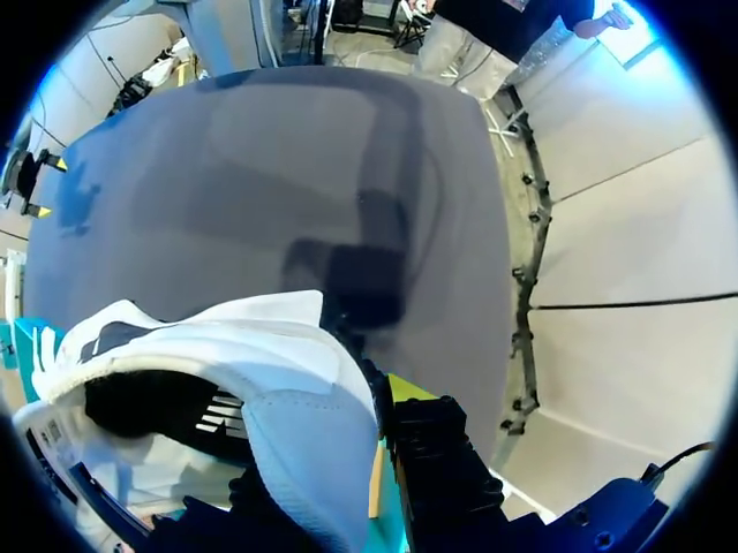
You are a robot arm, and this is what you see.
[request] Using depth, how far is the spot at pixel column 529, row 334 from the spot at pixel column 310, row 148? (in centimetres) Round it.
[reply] 150 cm
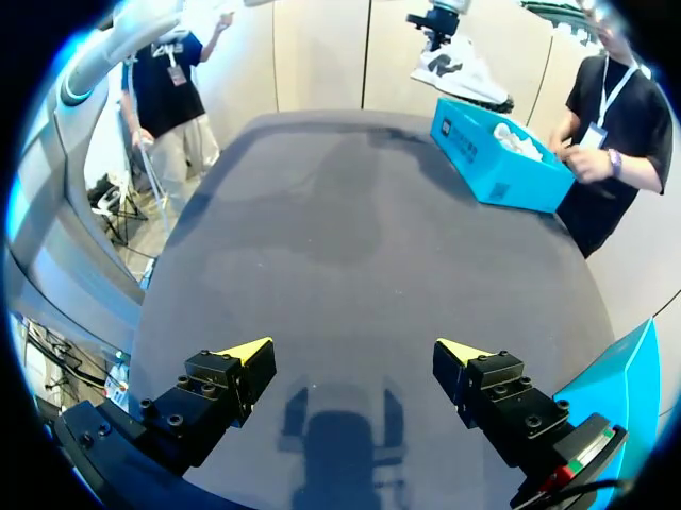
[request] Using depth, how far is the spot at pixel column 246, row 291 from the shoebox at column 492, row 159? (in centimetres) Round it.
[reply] 49 cm
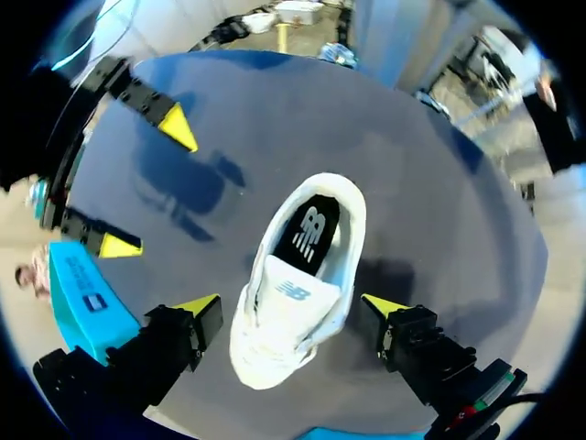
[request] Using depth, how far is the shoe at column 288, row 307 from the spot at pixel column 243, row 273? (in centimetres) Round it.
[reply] 13 cm
